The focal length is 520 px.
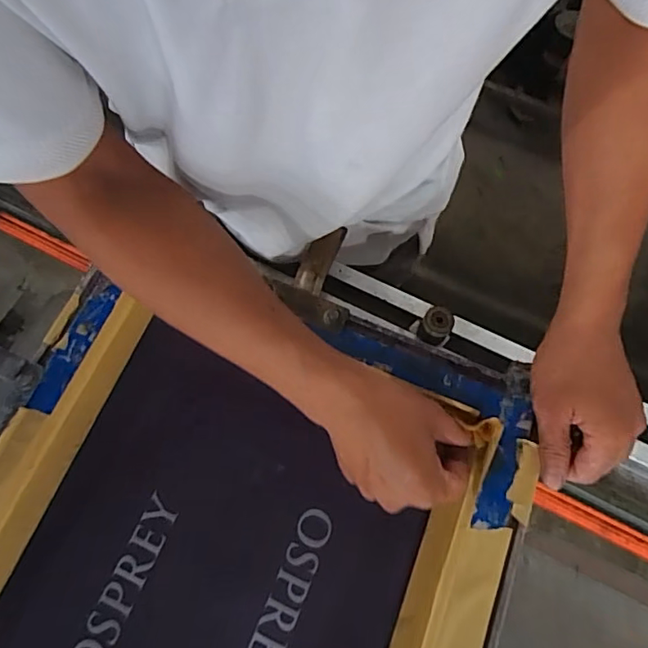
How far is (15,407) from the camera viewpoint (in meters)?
0.404

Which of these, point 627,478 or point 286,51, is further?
point 627,478

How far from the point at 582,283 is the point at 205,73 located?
29.4 centimetres

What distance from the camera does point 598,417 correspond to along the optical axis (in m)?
0.369

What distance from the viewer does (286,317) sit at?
0.347 metres

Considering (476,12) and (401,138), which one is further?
(401,138)

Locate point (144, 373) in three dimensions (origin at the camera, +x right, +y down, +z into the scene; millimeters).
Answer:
(-153, 40, 441)

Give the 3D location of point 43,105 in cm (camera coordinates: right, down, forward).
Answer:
(-13.5, -10.5, 23.7)

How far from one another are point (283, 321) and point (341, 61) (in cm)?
16.5

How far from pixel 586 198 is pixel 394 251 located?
20.7 centimetres

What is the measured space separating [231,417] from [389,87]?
28.0 centimetres

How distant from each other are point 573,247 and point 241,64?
0.277m

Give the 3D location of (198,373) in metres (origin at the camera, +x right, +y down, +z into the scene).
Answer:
(-0.106, 0.039, 0.436)

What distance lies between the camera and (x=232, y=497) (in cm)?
41.5

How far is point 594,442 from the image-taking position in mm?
377

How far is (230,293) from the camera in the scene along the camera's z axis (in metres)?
0.330

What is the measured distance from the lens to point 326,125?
29.3 centimetres

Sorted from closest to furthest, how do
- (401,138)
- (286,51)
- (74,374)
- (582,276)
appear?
(286,51) < (401,138) < (582,276) < (74,374)

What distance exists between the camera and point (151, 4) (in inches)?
7.36

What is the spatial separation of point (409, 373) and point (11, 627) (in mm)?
346

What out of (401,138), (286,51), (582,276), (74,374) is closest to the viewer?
(286,51)

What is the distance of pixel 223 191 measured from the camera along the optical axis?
367 millimetres

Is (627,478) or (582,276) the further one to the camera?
(627,478)
